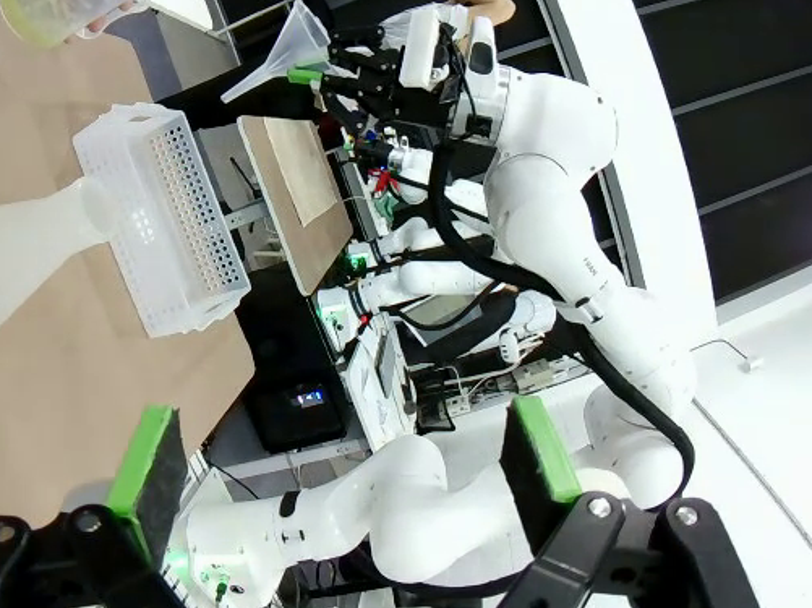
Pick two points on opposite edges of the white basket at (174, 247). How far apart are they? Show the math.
Real span ≈ 29.1 cm
Edge pixels: (119, 105), (204, 326)
Span in pixels = √((204 − 119)² + (326 − 105)²) = 237 px
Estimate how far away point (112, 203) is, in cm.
39.8
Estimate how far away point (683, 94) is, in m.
3.86
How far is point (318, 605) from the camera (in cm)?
240.7
